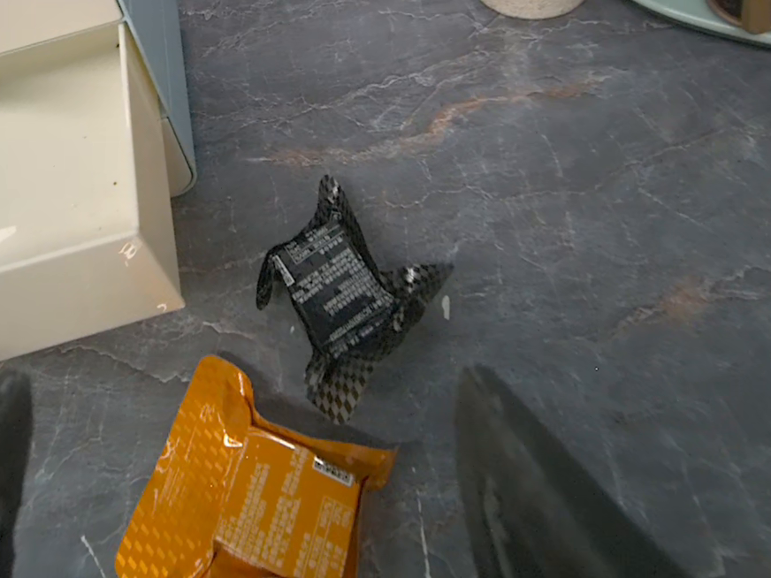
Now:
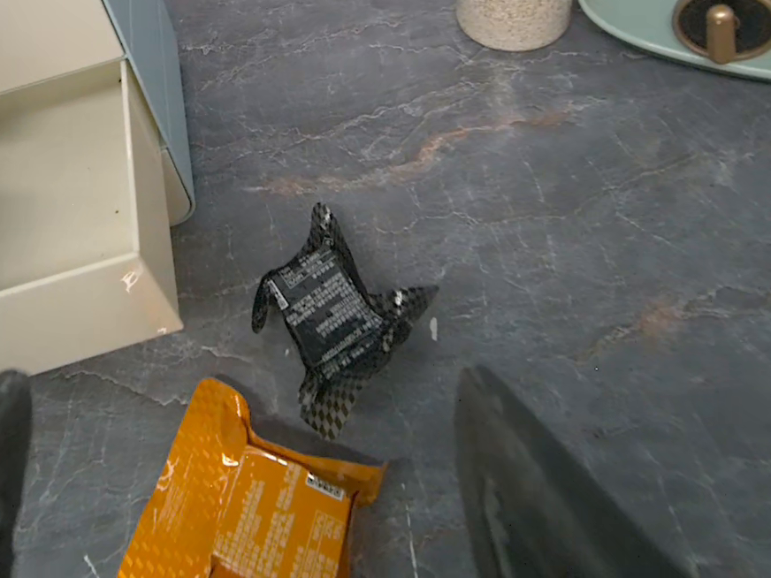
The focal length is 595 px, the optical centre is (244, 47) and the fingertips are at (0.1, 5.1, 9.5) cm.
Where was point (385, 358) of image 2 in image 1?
[396, 338]
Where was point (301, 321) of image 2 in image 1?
[308, 298]
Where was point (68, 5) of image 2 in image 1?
out of view
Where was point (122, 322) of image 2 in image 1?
[121, 300]
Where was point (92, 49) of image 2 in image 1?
[87, 12]
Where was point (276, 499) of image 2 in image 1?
[281, 483]
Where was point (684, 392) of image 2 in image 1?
[710, 377]
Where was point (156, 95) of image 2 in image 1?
[156, 60]
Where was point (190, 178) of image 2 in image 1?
[191, 148]
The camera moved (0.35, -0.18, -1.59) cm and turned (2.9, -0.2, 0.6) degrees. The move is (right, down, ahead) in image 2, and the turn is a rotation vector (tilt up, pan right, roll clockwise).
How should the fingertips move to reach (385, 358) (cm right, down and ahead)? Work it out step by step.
In image 1: (396, 338)
Lens distortion: small
With the camera's turn undone = (396, 338) rotated by (-2.9, 0.2, -0.6) degrees = (406, 375)
Disparity in x = 406 - 385 = 21 px
Pixels from centre = 406 - 244 = 162 px
Depth = (focal length * move right - pixels from centre * move ahead) / disparity = (595 * 0.35 - 162 * (-1.59)) / 21 = (208.25 - (-257.58)) / 21 = 465.83 / 21 = 22.2 cm
Right of the camera: about 5.3 cm
Down from the camera: about 10.8 cm
From the fingertips = (right, down, depth) - fingertips = (5.3, 10.8, 22.2) - (0.1, 5.1, 9.5) = (5.2, 5.7, 12.7) cm
Between the fingers? no
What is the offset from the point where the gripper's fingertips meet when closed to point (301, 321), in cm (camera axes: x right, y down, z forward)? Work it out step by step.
In image 1: (308, 298)
Lens distortion: small
With the camera's turn undone = (308, 298) rotated by (-2.9, 0.2, -0.6) degrees = (314, 334)
Disparity in x = 314 - 301 = 13 px
Pixels from centre = 314 - 244 = 70 px
Depth = (focal length * move right - pixels from centre * move ahead) / disparity = (595 * 0.35 - 70 * (-1.59)) / 13 = (208.25 - (-111.3)) / 13 = 319.55 / 13 = 24.6 cm
Right of the camera: about 2.4 cm
Down from the camera: about 10.5 cm
From the fingertips = (right, down, depth) - fingertips = (2.4, 10.5, 24.6) - (0.1, 5.1, 9.5) = (2.3, 5.4, 15.1) cm
Between the fingers? no
